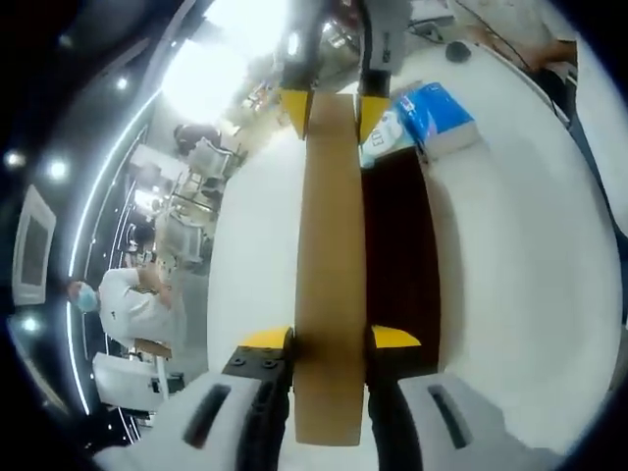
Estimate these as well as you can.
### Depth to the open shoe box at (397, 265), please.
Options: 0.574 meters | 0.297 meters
0.297 meters

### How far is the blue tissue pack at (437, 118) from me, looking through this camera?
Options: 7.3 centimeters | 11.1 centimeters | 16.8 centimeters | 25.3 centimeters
25.3 centimeters

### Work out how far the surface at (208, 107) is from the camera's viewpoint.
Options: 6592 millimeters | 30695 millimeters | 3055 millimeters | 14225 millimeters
3055 millimeters

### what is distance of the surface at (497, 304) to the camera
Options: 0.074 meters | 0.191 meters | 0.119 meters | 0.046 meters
0.191 meters

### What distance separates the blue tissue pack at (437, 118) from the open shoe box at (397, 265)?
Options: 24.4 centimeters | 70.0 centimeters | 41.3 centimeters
24.4 centimeters

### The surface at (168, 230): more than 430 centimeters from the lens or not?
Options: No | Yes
No

